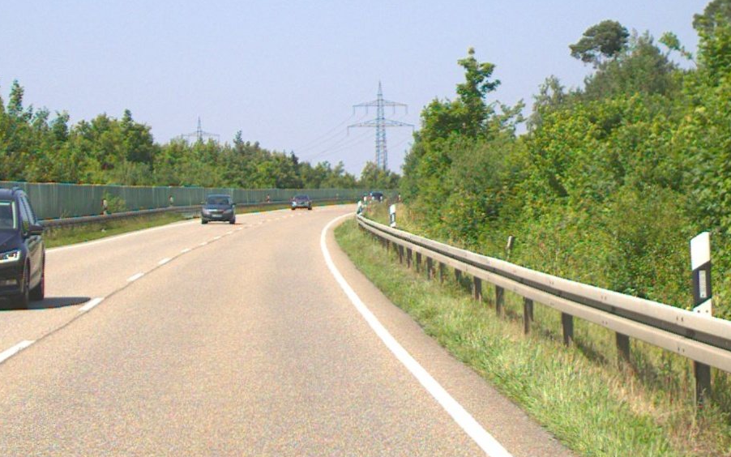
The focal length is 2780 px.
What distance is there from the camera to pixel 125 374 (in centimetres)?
2363

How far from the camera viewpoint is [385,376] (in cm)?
2331

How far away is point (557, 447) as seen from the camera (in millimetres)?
16827

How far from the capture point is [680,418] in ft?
60.9

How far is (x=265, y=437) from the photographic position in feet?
57.0

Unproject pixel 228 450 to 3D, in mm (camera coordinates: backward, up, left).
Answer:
(-16449, -1311, 811)

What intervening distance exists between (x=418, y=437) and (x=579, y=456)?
160 centimetres

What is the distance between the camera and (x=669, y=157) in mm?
49130

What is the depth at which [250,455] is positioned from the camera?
52.7 feet

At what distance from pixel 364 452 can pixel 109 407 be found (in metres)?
3.65

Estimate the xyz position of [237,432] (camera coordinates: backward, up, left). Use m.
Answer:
(-17.77, -1.30, 0.82)

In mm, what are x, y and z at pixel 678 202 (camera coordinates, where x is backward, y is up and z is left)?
(-42844, 400, -4804)

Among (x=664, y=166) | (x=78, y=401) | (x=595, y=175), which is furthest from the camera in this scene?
(x=595, y=175)

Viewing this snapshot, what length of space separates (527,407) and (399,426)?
5.98 ft

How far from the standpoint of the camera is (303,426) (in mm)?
18160

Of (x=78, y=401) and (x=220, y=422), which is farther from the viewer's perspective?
(x=78, y=401)

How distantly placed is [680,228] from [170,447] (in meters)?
23.8

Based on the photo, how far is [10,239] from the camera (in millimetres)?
38914

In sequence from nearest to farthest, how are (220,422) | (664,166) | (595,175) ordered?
1. (220,422)
2. (664,166)
3. (595,175)

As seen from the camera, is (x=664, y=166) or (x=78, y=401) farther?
(x=664, y=166)

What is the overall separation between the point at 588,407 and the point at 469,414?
1.00m

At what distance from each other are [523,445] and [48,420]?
3543 millimetres
